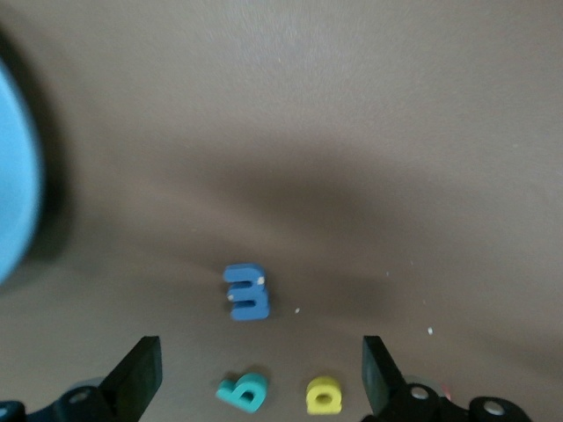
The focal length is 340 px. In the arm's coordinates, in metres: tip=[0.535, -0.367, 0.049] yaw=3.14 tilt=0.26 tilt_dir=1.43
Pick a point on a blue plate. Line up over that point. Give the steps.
Blue plate: pixel (20, 154)
Going straight down, the gripper lands at: (270, 282)
Gap right in the picture ≈ -0.131 m
Gap up in the picture ≈ 0.085 m
Picture right, in the arm's axes = (cos(yaw), sin(yaw)) = (cos(3.14), sin(3.14)) = (-1.000, 0.002)
Picture up, in the arm's axes = (-sin(yaw), cos(yaw)) = (-0.002, -1.000)
Move = gap right * picture right + gap up * picture up = -0.131 * (-1.000, 0.002) + 0.085 * (-0.002, -1.000) = (0.131, -0.085) m
New position = tip + move = (0.535, -0.367) + (0.131, -0.085) = (0.666, -0.452) m
Distance to move = sqrt(0.131^2 + (-0.085)^2) = 0.156 m
Lined up before moving (within 0.02 m)? 0.156 >= 0.02, so no
